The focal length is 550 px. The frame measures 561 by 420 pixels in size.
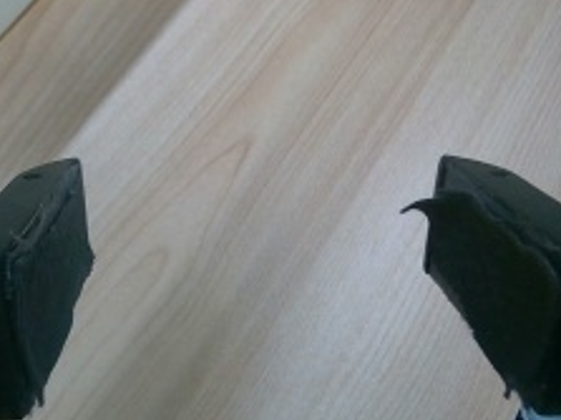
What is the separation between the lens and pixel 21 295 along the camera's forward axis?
71mm

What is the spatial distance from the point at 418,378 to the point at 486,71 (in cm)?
12.2

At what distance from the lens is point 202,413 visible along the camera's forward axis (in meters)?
0.166

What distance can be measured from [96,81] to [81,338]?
3.44 inches

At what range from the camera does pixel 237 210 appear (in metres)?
0.185

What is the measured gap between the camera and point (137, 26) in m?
0.194

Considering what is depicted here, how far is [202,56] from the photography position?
197mm

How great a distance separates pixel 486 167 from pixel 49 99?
0.467 ft

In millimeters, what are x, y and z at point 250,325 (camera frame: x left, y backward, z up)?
(10, -176, -37)

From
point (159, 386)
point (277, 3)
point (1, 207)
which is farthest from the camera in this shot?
point (277, 3)

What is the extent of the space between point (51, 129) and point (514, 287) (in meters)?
0.150

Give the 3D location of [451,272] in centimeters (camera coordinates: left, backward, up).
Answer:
(-3.0, -10.0, -1.1)

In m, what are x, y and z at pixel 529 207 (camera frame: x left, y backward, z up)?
(-0.038, -0.087, 0.000)

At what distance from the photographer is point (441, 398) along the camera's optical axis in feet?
0.606

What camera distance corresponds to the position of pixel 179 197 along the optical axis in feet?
0.596

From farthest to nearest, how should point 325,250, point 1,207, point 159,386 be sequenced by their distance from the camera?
point 325,250 > point 159,386 > point 1,207

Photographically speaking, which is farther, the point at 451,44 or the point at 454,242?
the point at 451,44

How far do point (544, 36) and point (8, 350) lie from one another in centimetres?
23.6

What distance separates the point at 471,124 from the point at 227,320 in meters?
0.119

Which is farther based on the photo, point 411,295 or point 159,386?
point 411,295

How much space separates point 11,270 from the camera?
70mm

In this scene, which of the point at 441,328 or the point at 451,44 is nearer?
the point at 441,328

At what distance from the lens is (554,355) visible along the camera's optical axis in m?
0.077
